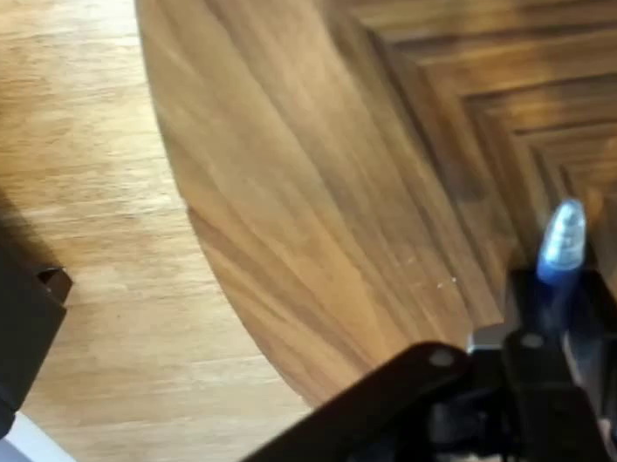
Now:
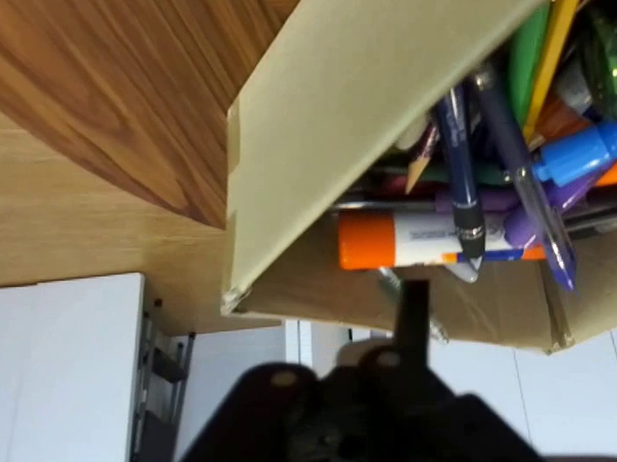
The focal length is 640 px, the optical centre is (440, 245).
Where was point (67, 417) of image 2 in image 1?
out of view
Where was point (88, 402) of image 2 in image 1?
out of view
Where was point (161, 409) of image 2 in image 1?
out of view
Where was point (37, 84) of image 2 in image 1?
hidden
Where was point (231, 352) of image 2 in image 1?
out of view
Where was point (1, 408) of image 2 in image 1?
out of view
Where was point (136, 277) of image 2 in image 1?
out of view
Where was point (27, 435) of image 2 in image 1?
out of view
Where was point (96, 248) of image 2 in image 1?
out of view
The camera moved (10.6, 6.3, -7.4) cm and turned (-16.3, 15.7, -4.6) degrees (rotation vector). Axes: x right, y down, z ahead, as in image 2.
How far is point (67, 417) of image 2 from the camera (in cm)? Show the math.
Match in image 1: out of view, so can't triangulate
Depth ≈ 227.3 cm
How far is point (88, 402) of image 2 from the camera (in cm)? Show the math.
Match in image 1: out of view, so can't triangulate
Depth ≈ 230.3 cm
